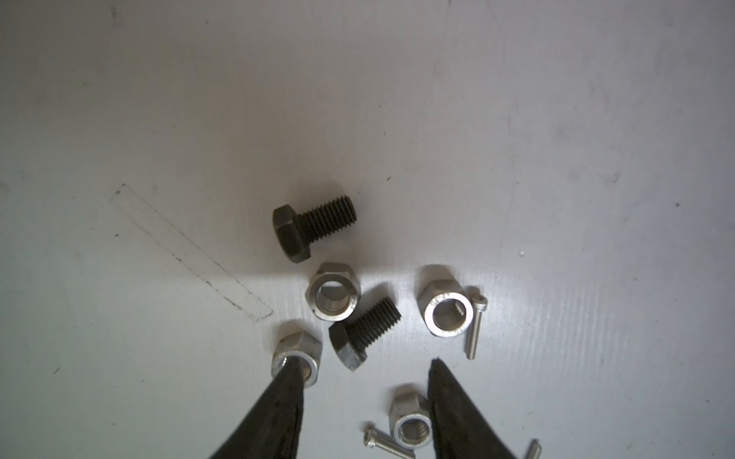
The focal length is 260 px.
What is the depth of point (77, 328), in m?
0.136
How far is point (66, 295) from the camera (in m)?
0.131
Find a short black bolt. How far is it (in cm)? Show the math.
Location: (299, 228)
Edges: (278, 239), (354, 209)
Size in the image = sqrt((354 - 278)^2 + (239 - 209)^2) = 82 px
Actual size ≈ 3.3 cm
Depth = focal length * actual size / size in the image = 260 * 3.3 / 82 = 10.5 cm
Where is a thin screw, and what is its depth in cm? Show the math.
Location: (478, 300)
Edges: (474, 358), (479, 293)
Size in the image = sqrt((479 - 474)^2 + (358 - 293)^2) = 65 px
Actual size ≈ 3.6 cm
Depth = focal length * actual size / size in the image = 260 * 3.6 / 65 = 14.4 cm
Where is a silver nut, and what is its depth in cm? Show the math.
Location: (299, 346)
Edges: (275, 349), (319, 365)
Size in the image = sqrt((319 - 275)^2 + (365 - 349)^2) = 47 px
Actual size ≈ 2.3 cm
Depth = focal length * actual size / size in the image = 260 * 2.3 / 47 = 12.7 cm
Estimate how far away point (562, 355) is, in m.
0.145
